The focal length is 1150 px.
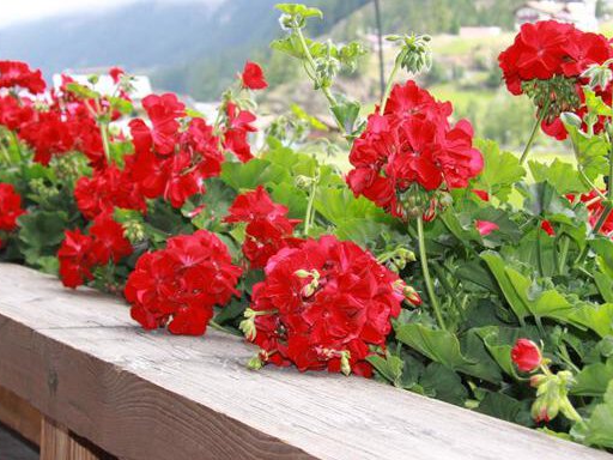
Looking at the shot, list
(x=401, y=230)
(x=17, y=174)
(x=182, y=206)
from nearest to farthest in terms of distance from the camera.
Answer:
1. (x=401, y=230)
2. (x=182, y=206)
3. (x=17, y=174)

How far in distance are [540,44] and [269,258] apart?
273 millimetres

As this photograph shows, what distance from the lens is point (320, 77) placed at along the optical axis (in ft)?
3.40

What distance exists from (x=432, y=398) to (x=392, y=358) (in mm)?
46

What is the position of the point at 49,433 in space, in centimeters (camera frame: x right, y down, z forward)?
(-23, 19, 104)

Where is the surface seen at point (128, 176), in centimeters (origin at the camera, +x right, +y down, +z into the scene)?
(-19, -6, 123)

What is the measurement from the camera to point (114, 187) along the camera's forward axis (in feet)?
4.09

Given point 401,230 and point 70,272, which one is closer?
point 401,230

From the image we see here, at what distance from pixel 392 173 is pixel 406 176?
0.01 m

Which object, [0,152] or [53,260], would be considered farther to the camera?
[0,152]

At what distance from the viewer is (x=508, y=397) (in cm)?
83

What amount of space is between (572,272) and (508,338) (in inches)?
3.8

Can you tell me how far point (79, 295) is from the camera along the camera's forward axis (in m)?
1.27

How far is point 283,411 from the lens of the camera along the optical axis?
730 mm

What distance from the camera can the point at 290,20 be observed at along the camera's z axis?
1.05m

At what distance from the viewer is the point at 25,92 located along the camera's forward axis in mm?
1962

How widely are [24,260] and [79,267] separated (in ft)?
1.18

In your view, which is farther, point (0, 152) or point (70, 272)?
point (0, 152)

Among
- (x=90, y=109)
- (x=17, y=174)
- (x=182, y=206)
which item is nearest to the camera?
(x=182, y=206)

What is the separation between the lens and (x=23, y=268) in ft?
4.89

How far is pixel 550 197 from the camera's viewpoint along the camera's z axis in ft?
2.89

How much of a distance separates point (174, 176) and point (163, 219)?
118 mm

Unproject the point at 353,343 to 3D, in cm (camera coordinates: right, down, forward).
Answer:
(3, 8, 84)
